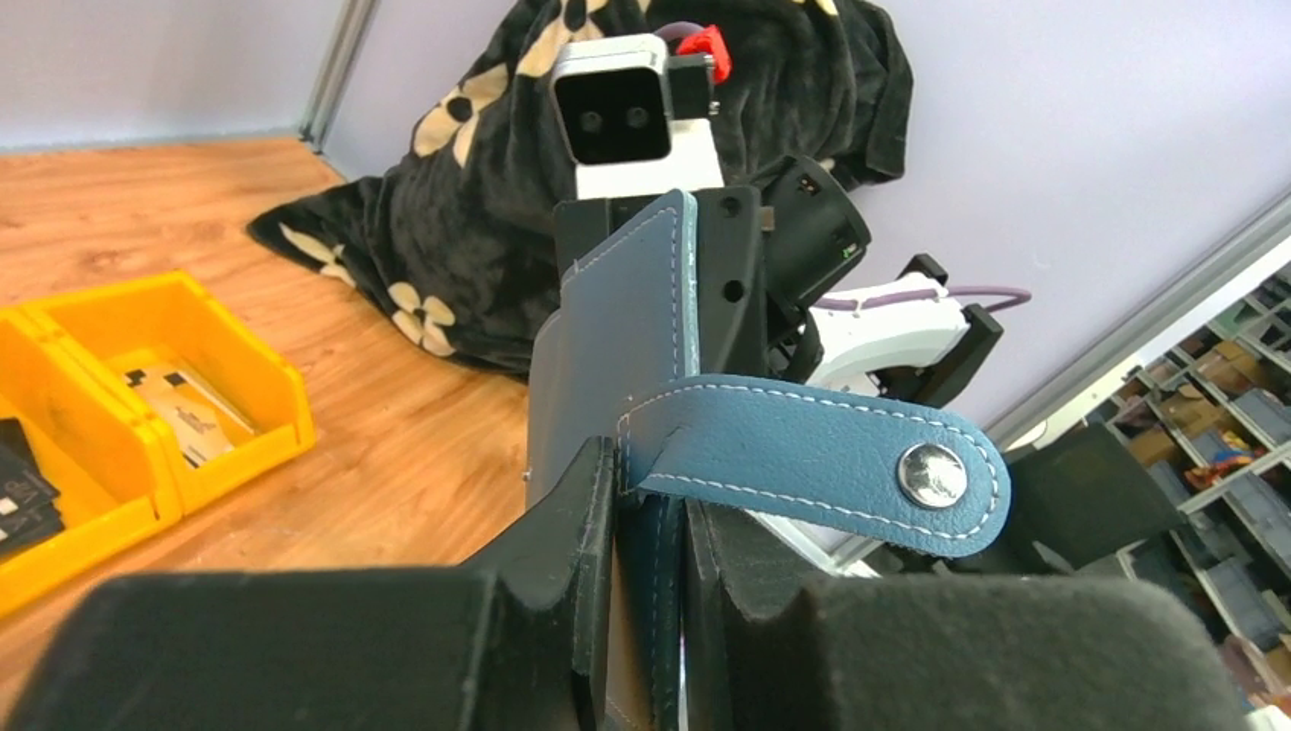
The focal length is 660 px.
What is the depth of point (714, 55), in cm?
25.7
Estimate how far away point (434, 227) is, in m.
0.73
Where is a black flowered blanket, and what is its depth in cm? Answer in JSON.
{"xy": [428, 235], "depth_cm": 73.3}
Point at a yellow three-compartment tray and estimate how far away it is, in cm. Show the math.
Pixel: (82, 404)
Edge pixels: (42, 299), (166, 526)
Span in pixels = √((166 − 42)² + (526 − 299)²) = 259 px
True span ≈ 18.8 cm
Depth = focal length × true span / span in pixels = 660 × 18.8 / 259 = 47.9 cm
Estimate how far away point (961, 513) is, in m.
0.09
